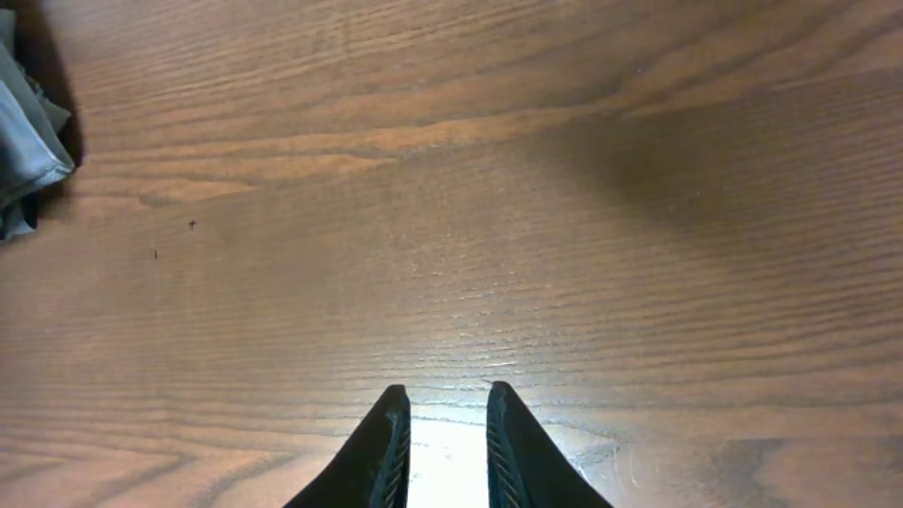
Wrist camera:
### How far is the grey garment at column 35, row 161 from where the fingertips are?
A) 85.1 cm
B) 41.1 cm
C) 176.4 cm
B

